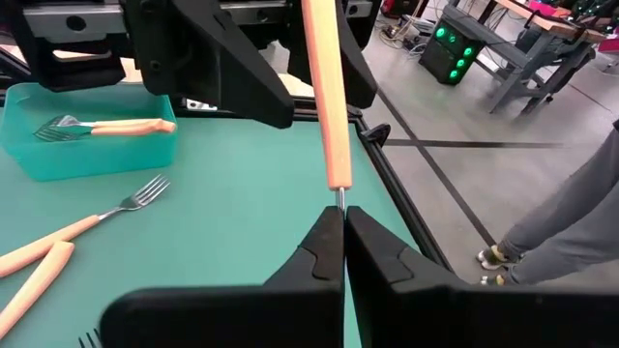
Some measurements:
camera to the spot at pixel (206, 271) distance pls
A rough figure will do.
~36 cm.
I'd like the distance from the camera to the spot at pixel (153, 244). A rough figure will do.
~37 cm.
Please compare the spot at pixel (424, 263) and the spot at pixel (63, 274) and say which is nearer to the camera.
The spot at pixel (424, 263).
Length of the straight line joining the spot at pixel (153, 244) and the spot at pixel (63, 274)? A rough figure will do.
~9 cm.
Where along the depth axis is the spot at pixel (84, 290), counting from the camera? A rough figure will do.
~32 cm.
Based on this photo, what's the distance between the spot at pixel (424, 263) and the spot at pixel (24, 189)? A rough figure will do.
~48 cm.
